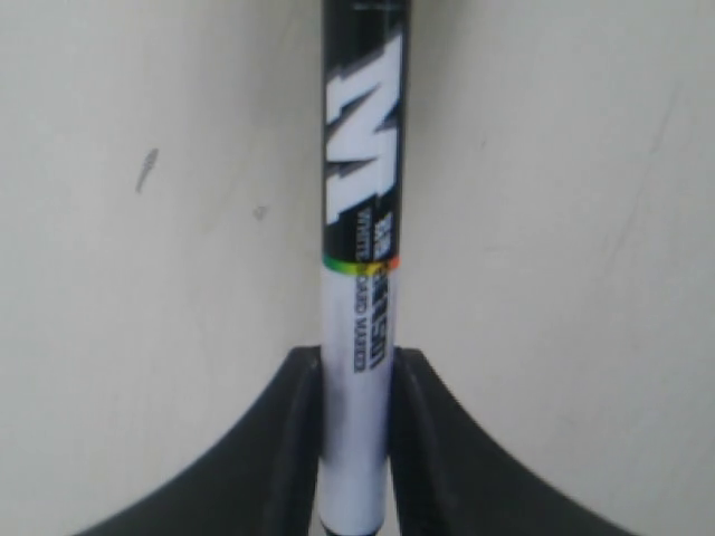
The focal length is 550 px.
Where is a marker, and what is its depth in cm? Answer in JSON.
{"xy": [363, 32], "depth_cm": 8.2}
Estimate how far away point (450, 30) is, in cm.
13.3
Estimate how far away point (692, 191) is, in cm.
14.1
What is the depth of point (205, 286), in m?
0.156
